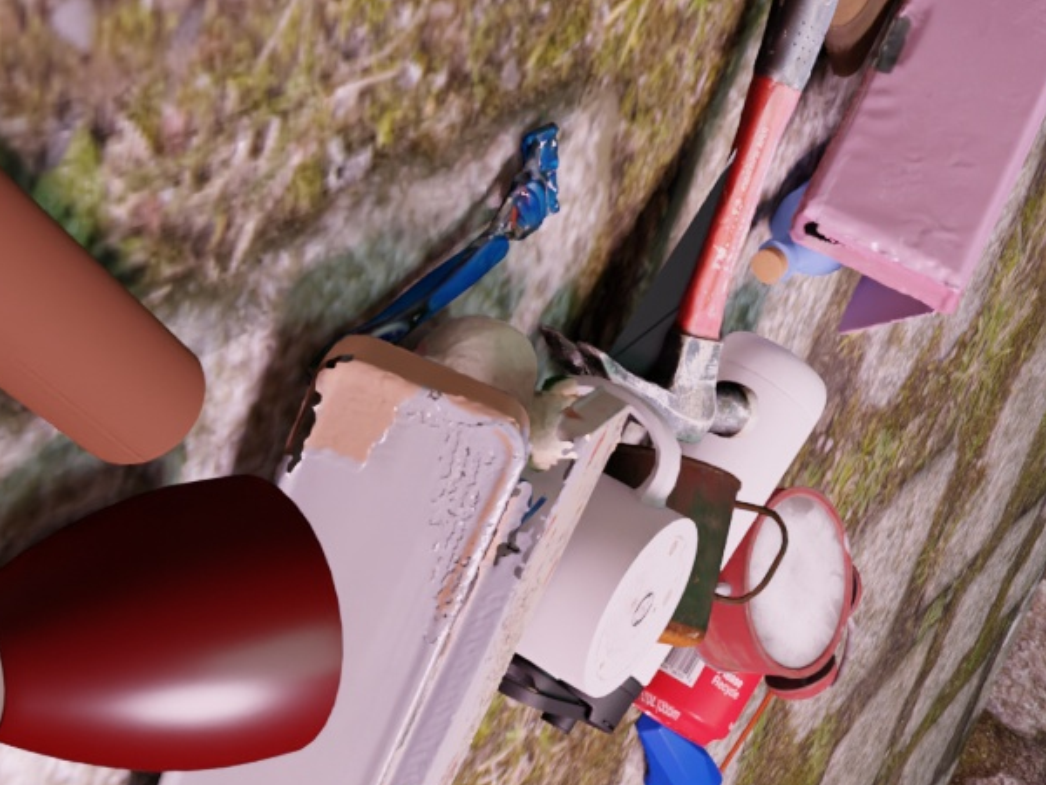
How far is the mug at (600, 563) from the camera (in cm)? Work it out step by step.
Edges: (655, 407), (584, 695)
Real size across the line of sight ≈ 12.4 cm
Apparent size = √((655 − 584)² + (695 − 407)²) = 297 px
Focal length ≈ 1600 px
Distance from the camera = focal length × real size / apparent size = 1600 × 12.4 / 297 = 66.8 cm
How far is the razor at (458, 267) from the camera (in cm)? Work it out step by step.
Edges: (559, 127), (373, 337)
Real size across the line of sight ≈ 10.1 cm
Apparent size = √((559 − 373)² + (337 − 127)²) = 281 px
Distance from the camera = focal length × real size / apparent size = 1600 × 10.1 / 281 = 57.5 cm
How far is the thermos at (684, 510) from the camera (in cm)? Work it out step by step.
Edges: (619, 362), (563, 728)
Real size across the line of sight ≈ 19.3 cm
Apparent size = √((619 − 563)² + (728 − 362)²) = 370 px
Distance from the camera = focal length × real size / apparent size = 1600 × 19.3 / 370 = 83.5 cm
